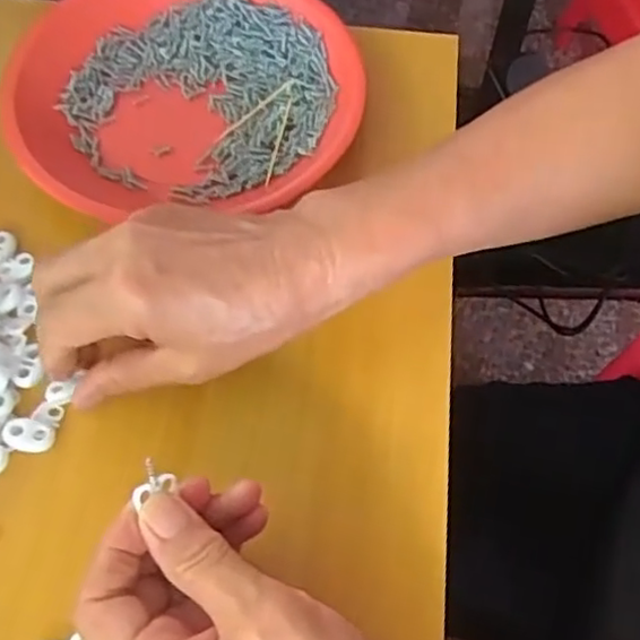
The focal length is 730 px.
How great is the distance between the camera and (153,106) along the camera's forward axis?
438 mm

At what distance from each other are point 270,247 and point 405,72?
21.1 cm

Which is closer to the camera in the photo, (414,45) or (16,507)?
(16,507)

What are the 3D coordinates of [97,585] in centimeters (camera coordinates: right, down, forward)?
(-7.8, 9.3, 25.6)

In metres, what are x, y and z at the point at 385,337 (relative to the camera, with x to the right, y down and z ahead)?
(0.032, 0.009, 0.352)

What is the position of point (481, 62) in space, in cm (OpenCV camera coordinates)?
(26.8, -42.6, 120.8)

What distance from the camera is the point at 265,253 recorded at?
306 millimetres

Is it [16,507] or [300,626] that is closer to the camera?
[300,626]

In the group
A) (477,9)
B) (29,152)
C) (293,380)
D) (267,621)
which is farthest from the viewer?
(477,9)

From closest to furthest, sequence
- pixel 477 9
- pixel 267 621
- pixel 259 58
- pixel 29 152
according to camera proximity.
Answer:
1. pixel 267 621
2. pixel 29 152
3. pixel 259 58
4. pixel 477 9

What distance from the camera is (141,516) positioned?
0.266 meters

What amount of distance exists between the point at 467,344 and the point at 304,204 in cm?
66.8

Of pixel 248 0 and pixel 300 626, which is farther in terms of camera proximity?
pixel 248 0

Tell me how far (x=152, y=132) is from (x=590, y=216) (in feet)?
0.813

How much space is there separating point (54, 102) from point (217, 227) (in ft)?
0.582

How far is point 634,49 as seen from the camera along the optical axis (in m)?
0.336

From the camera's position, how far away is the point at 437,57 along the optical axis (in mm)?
463

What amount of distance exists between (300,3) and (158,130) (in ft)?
0.387

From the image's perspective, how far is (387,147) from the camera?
1.466 feet

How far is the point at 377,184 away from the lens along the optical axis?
0.327m

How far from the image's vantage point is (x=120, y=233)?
0.301 meters

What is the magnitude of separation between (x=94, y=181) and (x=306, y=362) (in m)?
0.163

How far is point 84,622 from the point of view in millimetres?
249
